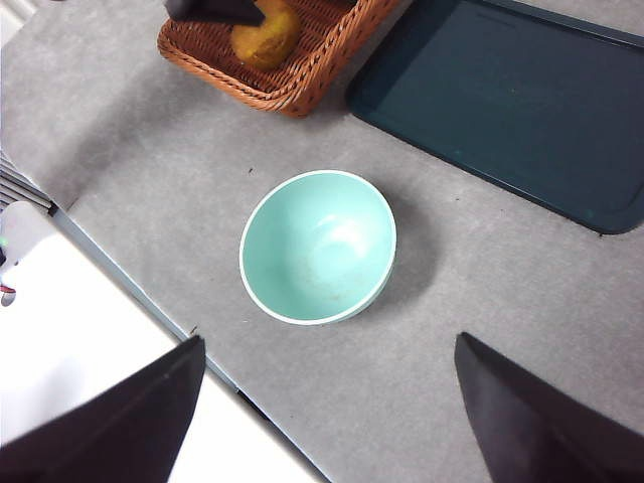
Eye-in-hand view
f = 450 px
Operator: how to center the jaws on the plate located at <503, 101>? left or right, up or down, how much
[inches] Round it. Use a full sentence.
Robot: To point right at the plate located at <503, 101>, I need to shift 6 inches to the right and 2 inches up.
Operator: distance gripper fingertips→the bowl located at <319, 247> in inches? Round it. Use a full sentence.
Robot: The distance from the fingertips to the bowl located at <319, 247> is 10 inches.
Operator: Along the approach axis only, how far from the fingertips to the plate located at <503, 101> in inches? Round it. Use a full sentence.
Robot: Looking down the gripper's axis, the fingertips are behind the plate located at <503, 101> by 12 inches.
